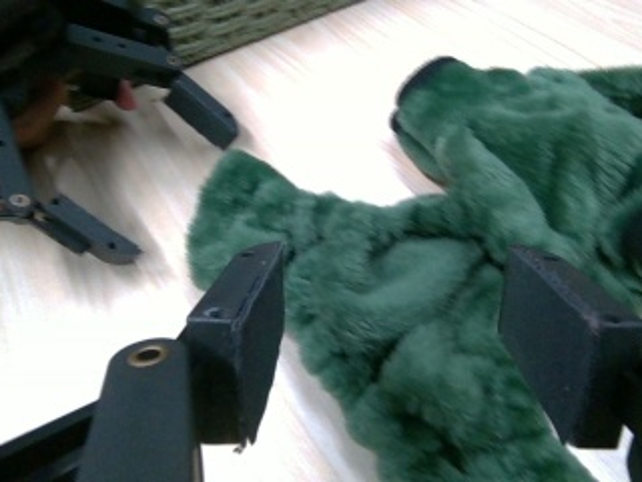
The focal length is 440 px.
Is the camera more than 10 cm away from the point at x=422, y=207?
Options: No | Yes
Yes

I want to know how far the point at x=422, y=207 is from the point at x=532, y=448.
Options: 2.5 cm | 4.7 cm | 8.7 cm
8.7 cm

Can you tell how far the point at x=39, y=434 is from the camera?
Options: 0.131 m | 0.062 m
0.062 m

